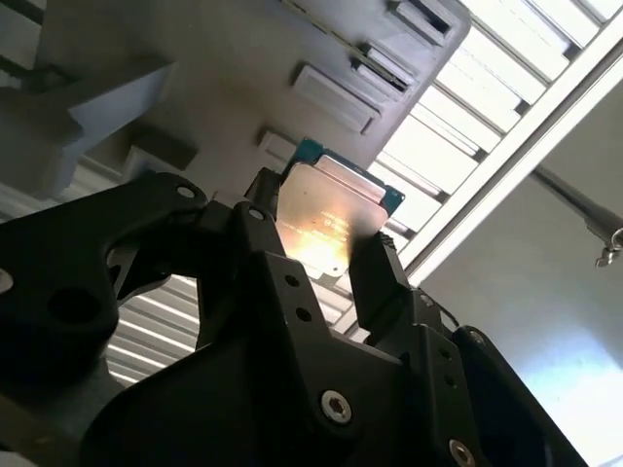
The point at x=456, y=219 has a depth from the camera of 307 millimetres.
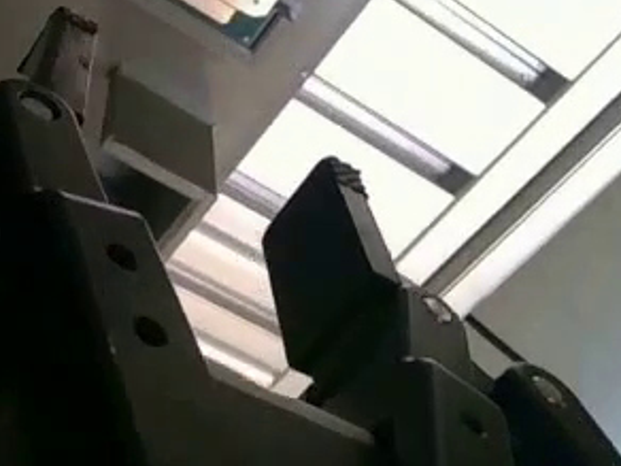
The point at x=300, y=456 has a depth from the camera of 84 millimetres.
